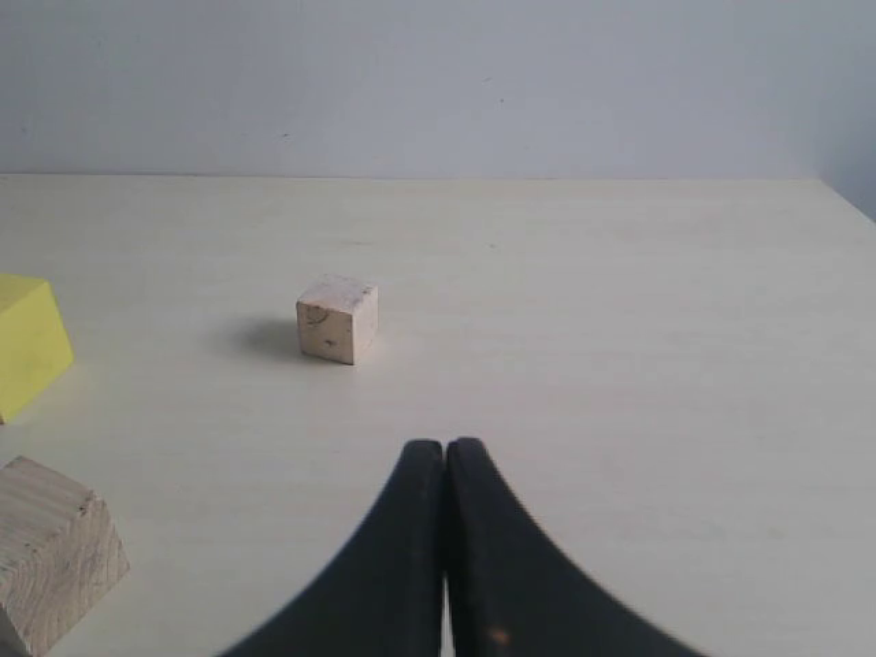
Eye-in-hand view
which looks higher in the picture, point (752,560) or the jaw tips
the jaw tips
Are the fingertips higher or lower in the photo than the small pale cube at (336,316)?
lower
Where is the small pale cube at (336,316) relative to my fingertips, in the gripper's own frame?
6.1 cm to the left, 8.2 cm down, 28.9 cm forward
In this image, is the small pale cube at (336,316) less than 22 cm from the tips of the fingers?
no
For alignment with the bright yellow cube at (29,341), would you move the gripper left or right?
left
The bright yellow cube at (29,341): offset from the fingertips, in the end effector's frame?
23.4 cm to the left, 8.5 cm down, 26.3 cm forward
